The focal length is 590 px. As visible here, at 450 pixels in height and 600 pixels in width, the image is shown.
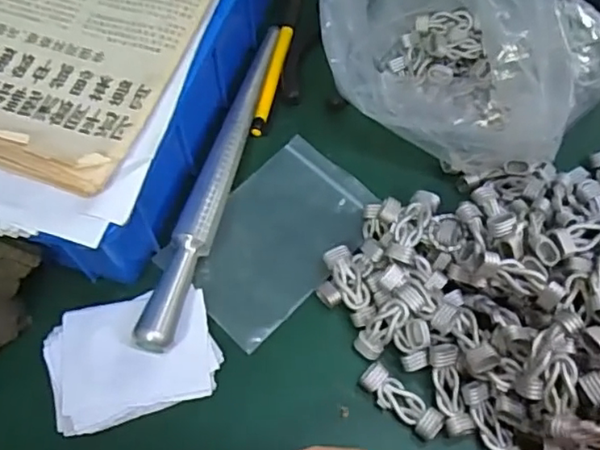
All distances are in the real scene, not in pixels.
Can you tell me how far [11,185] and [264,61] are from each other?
0.195 metres

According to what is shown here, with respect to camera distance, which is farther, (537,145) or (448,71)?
(448,71)

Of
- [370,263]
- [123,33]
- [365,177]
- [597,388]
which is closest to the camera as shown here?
[597,388]

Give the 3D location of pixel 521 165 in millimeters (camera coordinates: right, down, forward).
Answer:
(131, -35, 346)

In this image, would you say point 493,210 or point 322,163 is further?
point 322,163

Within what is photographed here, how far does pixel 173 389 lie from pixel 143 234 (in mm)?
83

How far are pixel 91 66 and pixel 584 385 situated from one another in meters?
0.279

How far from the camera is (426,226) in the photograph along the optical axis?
0.321 metres

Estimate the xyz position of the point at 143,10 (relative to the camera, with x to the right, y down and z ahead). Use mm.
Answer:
(-80, -111, 302)

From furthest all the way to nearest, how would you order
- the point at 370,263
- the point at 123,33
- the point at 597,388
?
the point at 370,263 > the point at 123,33 > the point at 597,388

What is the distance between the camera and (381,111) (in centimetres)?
35.1

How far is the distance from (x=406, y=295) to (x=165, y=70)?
0.542 ft

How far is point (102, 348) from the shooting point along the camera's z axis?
0.308 m

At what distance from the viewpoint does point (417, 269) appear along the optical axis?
319 millimetres

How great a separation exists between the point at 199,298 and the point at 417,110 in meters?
0.169

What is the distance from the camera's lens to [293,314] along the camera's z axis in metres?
0.327

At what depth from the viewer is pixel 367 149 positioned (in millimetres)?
373

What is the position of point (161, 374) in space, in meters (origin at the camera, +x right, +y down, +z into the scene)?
(-0.072, 0.078, 0.305)

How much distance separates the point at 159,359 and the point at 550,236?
0.212 m

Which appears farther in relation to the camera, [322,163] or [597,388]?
[322,163]

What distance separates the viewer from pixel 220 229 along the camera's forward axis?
347 mm

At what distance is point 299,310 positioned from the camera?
32.9cm

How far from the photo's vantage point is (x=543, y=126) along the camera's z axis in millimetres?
331
